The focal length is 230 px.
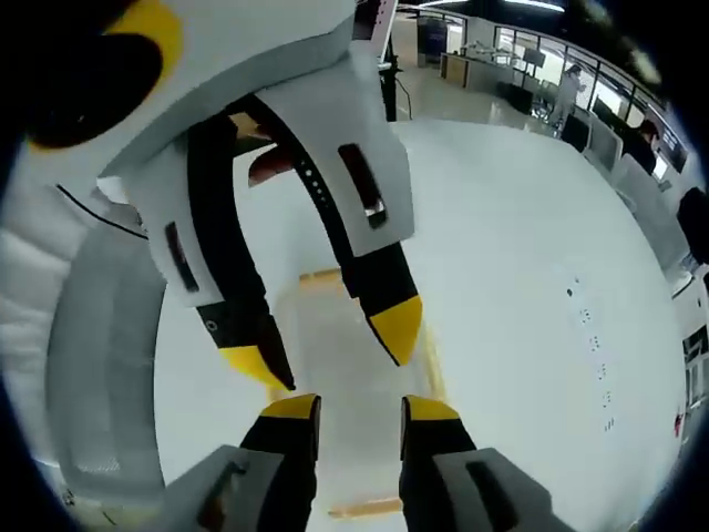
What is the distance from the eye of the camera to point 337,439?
181 millimetres

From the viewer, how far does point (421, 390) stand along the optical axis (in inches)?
7.76

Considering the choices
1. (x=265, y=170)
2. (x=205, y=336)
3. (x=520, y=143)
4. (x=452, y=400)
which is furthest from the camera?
(x=520, y=143)

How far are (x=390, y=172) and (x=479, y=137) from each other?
555 mm

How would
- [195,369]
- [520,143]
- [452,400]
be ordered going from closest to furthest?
[452,400], [195,369], [520,143]

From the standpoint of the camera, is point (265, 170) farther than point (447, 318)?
No

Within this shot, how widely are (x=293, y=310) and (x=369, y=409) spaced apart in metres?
0.131

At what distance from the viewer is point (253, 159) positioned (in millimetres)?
438

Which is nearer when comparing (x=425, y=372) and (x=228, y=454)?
(x=228, y=454)

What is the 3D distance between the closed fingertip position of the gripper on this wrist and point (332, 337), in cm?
10.9

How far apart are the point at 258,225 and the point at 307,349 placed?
204mm

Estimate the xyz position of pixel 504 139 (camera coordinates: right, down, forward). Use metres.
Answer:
(0.383, -0.370, 0.425)

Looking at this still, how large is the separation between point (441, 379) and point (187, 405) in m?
0.289

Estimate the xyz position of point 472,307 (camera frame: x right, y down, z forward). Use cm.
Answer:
(12.7, 2.7, 23.1)

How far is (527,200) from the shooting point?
0.310 meters

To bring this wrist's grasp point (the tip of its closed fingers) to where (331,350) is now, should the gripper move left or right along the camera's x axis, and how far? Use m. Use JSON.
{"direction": "left", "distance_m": 0.035}

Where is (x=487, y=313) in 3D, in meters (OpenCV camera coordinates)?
(0.145, 0.033, 0.226)

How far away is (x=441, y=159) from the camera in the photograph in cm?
37.0

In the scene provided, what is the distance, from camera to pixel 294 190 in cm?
35.3

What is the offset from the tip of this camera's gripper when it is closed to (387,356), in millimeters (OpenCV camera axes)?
(19, 16, 89)

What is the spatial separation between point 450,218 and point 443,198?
0.042m

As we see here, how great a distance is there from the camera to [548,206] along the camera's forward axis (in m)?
0.301

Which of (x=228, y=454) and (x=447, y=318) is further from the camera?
(x=447, y=318)

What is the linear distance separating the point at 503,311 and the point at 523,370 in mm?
72

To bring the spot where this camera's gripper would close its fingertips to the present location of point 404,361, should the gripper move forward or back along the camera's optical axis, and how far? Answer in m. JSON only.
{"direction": "back", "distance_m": 0.022}

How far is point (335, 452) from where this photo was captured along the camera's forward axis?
17.4 centimetres

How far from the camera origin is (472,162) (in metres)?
0.364
